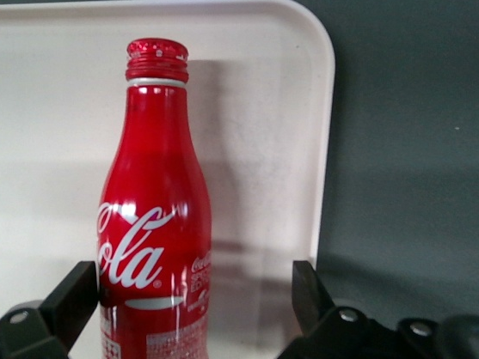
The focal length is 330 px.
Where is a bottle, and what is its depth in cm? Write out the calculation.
Location: (153, 216)
Opposite edges: (101, 198), (208, 198)
Size in the image = 208 - 101 = 107 px
Actual size ≈ 4.6 cm
Distance = focal length · actual size / size in the image = 330 · 4.6 / 107 = 14.2 cm
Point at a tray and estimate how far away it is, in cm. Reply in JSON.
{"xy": [6, 189], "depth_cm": 21.3}
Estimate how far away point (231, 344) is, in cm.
17.7
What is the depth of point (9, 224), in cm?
21.3
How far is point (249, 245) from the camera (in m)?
0.174
